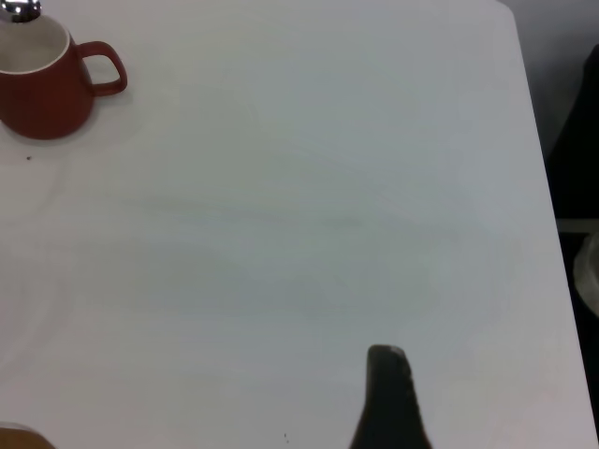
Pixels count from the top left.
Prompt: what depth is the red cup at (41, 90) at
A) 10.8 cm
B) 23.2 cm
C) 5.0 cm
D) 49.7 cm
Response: D

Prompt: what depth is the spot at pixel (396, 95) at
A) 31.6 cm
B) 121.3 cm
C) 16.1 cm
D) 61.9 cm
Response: D

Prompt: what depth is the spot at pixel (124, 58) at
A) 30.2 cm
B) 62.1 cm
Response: B

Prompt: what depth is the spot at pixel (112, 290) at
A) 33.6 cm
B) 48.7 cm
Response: B

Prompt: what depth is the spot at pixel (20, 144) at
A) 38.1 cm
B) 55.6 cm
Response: B

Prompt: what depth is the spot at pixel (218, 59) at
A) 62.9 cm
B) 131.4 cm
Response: A

